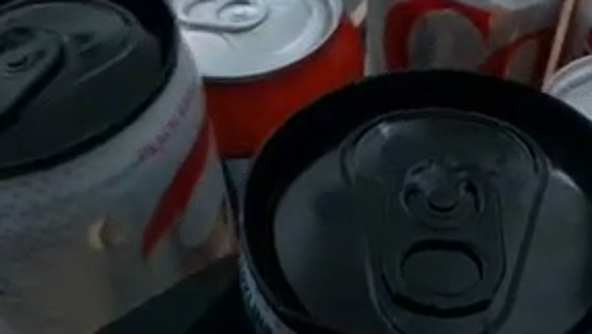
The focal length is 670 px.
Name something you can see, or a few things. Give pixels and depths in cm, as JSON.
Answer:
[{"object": "can", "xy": [432, 271], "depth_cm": 8.3}]

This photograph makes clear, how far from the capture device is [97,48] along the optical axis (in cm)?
12.0

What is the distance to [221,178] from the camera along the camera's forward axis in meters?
0.143

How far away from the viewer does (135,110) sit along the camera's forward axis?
10.7 centimetres

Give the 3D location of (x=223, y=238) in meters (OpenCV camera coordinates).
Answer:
(-0.015, 0.015, 0.145)

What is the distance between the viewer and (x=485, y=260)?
8.3 cm

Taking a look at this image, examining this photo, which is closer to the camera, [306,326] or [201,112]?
[306,326]

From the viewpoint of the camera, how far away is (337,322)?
80 millimetres

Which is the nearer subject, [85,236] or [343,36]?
[85,236]

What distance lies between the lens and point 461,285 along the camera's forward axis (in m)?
0.081

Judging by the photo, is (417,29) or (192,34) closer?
(192,34)

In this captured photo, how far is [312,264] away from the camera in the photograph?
0.282 ft

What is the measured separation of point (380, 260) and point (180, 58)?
5.3 cm

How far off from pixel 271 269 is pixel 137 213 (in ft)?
0.121

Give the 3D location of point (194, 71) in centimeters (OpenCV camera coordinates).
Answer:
(-1.8, -1.7, 12.5)

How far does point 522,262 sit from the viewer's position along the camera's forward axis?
8.3 cm

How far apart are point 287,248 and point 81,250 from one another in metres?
0.042

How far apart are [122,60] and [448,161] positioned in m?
0.058
